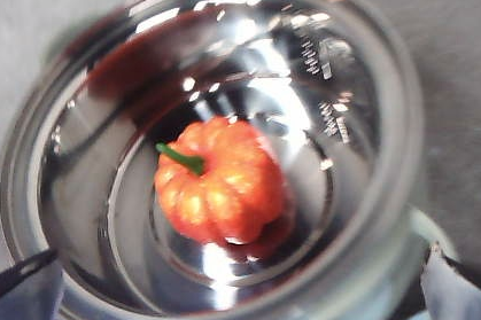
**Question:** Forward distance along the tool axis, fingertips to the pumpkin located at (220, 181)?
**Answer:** Only counting the approach direction, the pumpkin located at (220, 181) is forward of the fingertip plane by 15.5 centimeters.

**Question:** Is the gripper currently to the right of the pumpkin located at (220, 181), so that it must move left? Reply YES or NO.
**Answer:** YES

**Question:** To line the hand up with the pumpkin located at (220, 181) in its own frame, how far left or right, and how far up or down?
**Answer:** The sideways and vertical offset from the gripper's axis to the pumpkin located at (220, 181) is 1.3 centimeters to the left and 4.4 centimeters down.

